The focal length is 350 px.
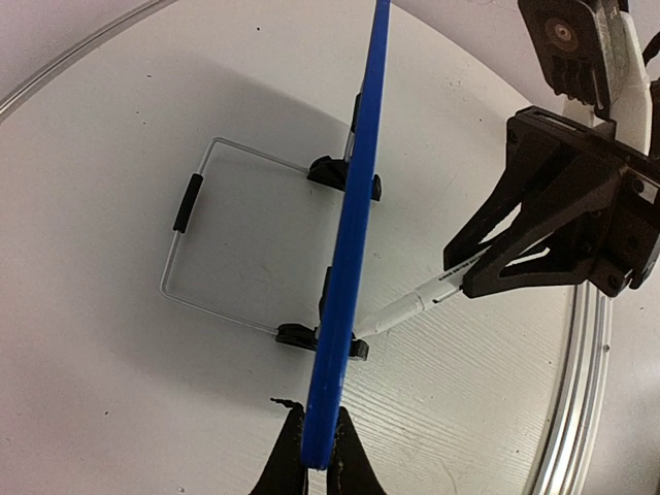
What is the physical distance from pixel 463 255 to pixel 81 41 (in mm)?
496

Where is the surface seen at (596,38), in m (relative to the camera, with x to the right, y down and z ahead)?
(0.099, -0.073, 0.084)

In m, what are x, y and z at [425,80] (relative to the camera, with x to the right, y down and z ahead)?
(0.158, -0.242, 0.479)

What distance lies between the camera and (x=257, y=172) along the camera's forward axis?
1.067 feet

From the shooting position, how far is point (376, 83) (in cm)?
9.9

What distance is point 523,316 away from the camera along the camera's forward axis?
0.36 meters

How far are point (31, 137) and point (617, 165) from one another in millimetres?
464

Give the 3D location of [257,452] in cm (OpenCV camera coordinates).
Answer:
(-4.9, 16.0, 23.1)

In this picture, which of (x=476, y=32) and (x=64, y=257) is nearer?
(x=64, y=257)

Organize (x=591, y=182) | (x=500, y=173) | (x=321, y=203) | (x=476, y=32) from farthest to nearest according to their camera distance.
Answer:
(x=476, y=32), (x=500, y=173), (x=321, y=203), (x=591, y=182)

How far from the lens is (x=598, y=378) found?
35.0cm

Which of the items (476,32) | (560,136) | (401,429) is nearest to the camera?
(560,136)

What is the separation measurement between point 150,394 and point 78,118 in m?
0.28

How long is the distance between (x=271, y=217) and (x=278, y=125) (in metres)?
0.11

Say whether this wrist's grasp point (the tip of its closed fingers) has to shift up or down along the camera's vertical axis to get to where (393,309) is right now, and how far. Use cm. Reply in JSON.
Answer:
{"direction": "up", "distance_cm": 2.4}

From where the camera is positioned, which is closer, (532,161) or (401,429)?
(532,161)

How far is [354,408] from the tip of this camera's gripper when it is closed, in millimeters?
195

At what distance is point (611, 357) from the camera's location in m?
0.37

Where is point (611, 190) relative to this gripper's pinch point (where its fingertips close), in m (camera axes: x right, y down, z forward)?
(0.125, -0.074, 0.021)

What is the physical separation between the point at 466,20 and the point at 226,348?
679 millimetres

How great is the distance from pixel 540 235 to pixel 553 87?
68 millimetres

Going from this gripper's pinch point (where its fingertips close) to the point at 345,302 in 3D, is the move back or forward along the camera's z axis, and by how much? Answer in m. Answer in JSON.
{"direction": "back", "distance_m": 0.025}

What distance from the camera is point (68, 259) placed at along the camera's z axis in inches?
9.46

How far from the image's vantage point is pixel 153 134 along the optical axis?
30.7 cm

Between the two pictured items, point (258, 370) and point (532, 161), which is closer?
point (532, 161)

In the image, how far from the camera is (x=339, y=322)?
0.221ft

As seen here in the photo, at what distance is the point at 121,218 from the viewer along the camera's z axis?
0.27 metres
